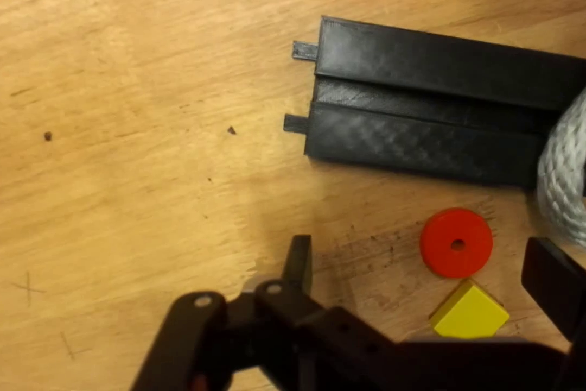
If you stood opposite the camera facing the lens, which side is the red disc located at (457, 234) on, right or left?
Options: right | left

left

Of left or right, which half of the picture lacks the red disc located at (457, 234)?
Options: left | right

left

